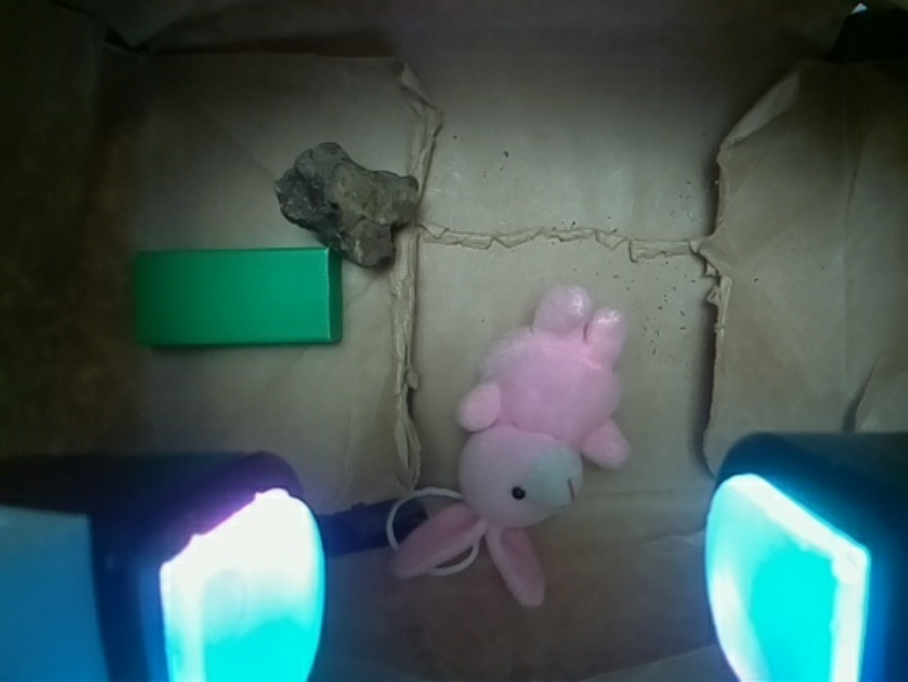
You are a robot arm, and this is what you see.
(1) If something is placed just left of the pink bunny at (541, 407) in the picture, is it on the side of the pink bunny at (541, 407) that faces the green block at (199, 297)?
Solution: yes
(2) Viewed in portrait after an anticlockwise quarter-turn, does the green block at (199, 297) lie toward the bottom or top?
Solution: bottom
